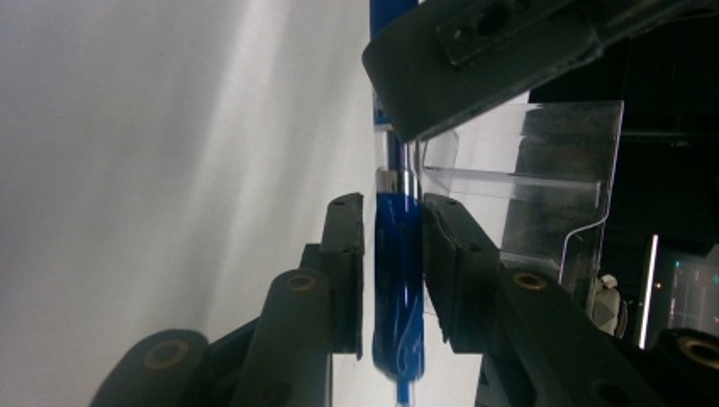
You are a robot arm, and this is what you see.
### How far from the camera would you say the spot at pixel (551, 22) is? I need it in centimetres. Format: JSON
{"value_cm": 6.6}

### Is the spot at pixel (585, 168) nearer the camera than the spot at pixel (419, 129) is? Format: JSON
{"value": false}

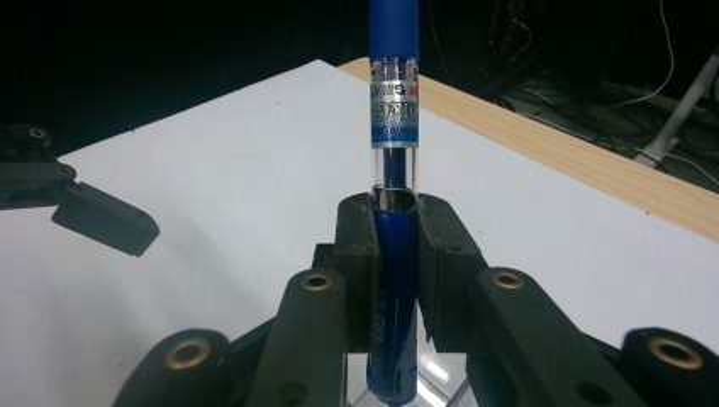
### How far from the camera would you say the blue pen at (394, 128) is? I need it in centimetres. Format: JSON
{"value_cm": 9.2}

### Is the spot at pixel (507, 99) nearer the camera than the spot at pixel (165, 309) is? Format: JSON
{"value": false}

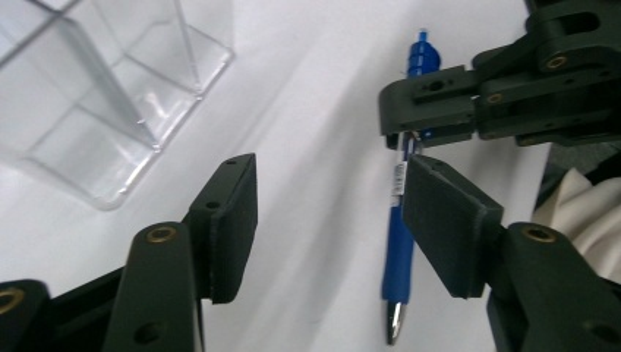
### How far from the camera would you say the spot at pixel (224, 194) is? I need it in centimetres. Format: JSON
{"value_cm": 8.1}

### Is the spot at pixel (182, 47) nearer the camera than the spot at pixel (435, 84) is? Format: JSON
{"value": false}

